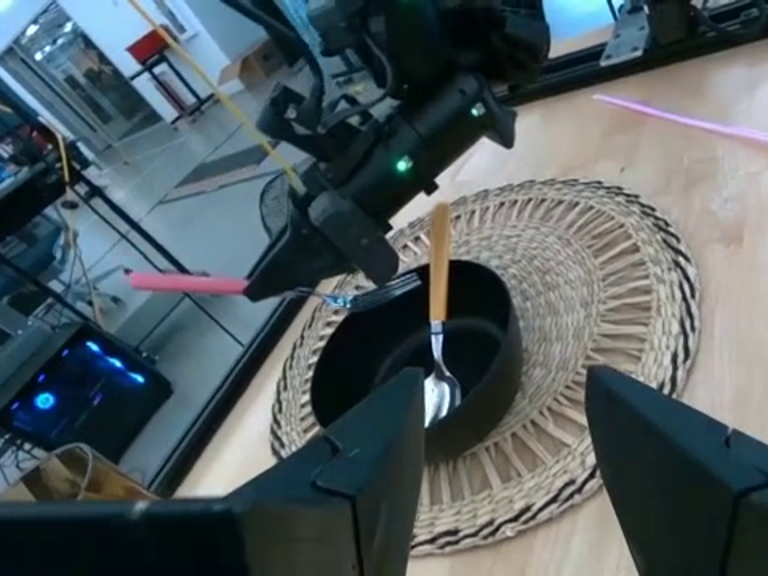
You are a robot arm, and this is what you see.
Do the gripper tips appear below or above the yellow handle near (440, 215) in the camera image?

below

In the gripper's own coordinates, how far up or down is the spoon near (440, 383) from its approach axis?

down: 13.0 cm

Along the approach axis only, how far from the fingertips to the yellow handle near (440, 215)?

28.6 cm

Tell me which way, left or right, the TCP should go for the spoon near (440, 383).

left

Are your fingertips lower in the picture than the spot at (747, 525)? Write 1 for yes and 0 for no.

0

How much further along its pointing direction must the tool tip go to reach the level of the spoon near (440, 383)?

23.0 cm

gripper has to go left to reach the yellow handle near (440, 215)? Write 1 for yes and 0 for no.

1

